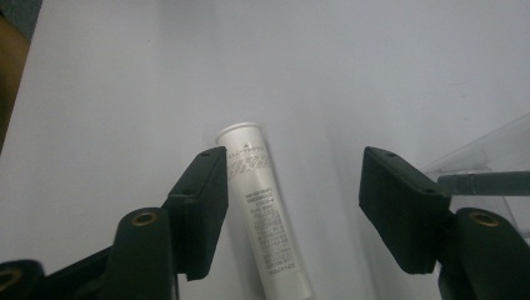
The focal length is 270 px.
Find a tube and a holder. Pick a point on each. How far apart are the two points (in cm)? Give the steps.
Tube: pixel (263, 209), depth ≈ 13.0 cm
Holder: pixel (494, 155), depth ≈ 11.4 cm
Gap in the image plane ≈ 10.1 cm
Depth gap = 13.0 - 11.4 = 1.6 cm
Distance = √(gap in the image plane² + depth gap²) = √(10.1² + 1.6²) = 10.2 cm
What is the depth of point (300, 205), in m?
0.155
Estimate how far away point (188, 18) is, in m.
0.196
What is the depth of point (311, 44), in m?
0.201
